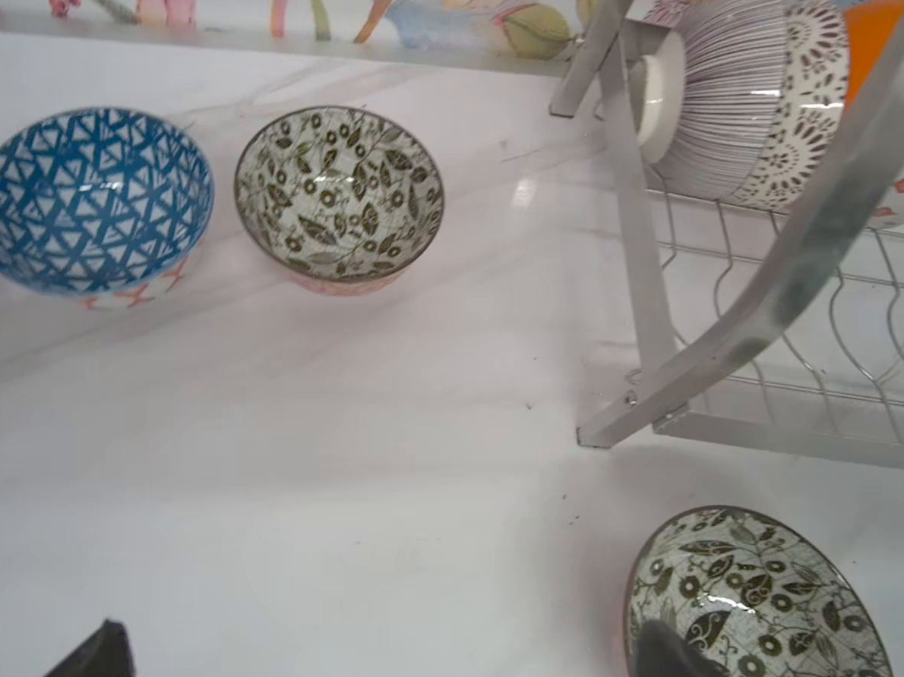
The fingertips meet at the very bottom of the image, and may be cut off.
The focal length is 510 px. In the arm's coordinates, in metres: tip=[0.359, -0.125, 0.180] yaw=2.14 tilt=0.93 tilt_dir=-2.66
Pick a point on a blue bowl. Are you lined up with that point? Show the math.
Blue bowl: at (92, 199)
Spot straight below the gripper: (338, 643)
Error right in the image ≈ -0.157 m
Error up in the image ≈ 0.225 m
Image right, in the arm's axes = (cos(yaw), sin(yaw)) = (cos(2.14), sin(2.14)) = (-0.539, 0.842)
Image up, in the arm's axes = (-sin(yaw), cos(yaw)) = (-0.842, -0.539)
Move = error right * image right + error up * image up = -0.157 * (-0.539, 0.842) + 0.225 * (-0.842, -0.539) = (-0.105, -0.253) m
Goal = tip + move = (0.359, -0.125) + (-0.105, -0.253) = (0.254, -0.378) m
Length of the move = sqrt((-0.105)^2 + (-0.253)^2) = 0.274 m
Lined up (within 0.02 m)? 0.274 >= 0.02, so no
